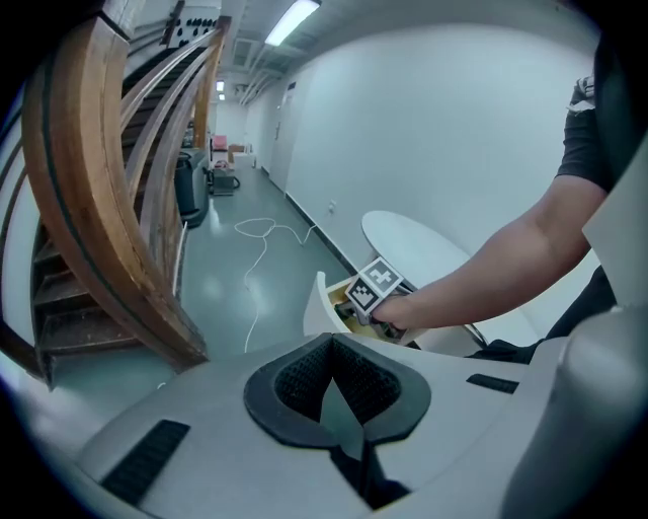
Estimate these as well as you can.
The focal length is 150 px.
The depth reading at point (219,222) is 5 ft.
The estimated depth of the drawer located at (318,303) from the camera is 1 ft.
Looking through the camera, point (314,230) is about 6 ft away.
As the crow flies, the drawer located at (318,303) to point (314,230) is 5 ft.
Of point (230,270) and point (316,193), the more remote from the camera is point (316,193).
